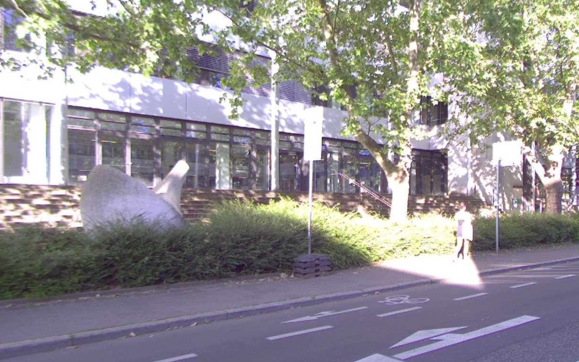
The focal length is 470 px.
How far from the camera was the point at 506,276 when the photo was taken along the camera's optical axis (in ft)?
33.7

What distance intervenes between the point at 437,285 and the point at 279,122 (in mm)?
17448

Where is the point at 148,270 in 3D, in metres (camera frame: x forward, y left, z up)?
(8.45, 2.43, -1.52)

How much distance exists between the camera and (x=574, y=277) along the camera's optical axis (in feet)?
32.1

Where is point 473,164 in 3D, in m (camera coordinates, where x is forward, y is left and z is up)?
(29.51, -11.87, 1.01)

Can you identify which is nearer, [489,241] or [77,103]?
[489,241]

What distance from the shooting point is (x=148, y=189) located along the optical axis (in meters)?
9.20

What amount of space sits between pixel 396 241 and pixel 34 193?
426 inches

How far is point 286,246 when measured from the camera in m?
10.1

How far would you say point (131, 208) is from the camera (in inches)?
359

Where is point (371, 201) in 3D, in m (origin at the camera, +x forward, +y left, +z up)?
(22.47, -3.98, -0.95)

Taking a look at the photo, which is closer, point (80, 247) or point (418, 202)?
point (80, 247)

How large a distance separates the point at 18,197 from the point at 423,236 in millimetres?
11645

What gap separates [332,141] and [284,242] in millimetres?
19442

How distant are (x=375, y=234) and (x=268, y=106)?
14.9m

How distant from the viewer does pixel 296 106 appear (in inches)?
1038

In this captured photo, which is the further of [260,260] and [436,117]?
[436,117]

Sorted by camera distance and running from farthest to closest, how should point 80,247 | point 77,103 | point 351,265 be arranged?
point 77,103 > point 351,265 > point 80,247

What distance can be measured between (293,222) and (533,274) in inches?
226

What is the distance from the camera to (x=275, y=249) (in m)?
10.0

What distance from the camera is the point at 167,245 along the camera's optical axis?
345 inches

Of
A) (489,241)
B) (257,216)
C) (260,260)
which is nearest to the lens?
(260,260)

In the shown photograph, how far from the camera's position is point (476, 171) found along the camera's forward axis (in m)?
29.9
